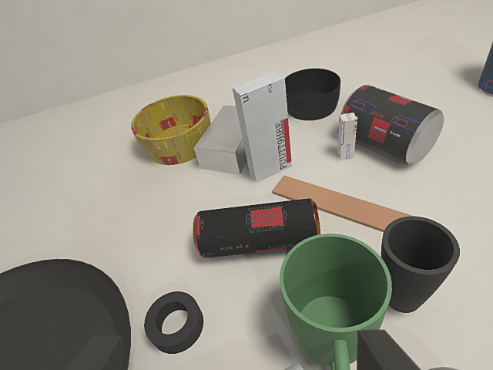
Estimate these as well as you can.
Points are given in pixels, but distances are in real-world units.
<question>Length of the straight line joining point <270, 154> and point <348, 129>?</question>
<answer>10.5 cm</answer>
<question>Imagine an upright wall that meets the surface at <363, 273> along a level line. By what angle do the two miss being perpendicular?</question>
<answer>88°</answer>
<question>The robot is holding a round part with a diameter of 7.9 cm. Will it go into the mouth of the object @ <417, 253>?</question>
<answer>Nope</answer>
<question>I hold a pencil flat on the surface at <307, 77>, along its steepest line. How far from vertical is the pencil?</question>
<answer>3°</answer>
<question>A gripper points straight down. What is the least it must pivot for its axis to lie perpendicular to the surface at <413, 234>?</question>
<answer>85°</answer>
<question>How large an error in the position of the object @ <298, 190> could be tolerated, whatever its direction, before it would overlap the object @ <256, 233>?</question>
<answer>2.2 cm</answer>
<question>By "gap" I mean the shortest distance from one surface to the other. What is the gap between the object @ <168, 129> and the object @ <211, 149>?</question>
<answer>0.5 cm</answer>
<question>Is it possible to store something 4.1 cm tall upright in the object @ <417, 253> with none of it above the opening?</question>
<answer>Yep</answer>
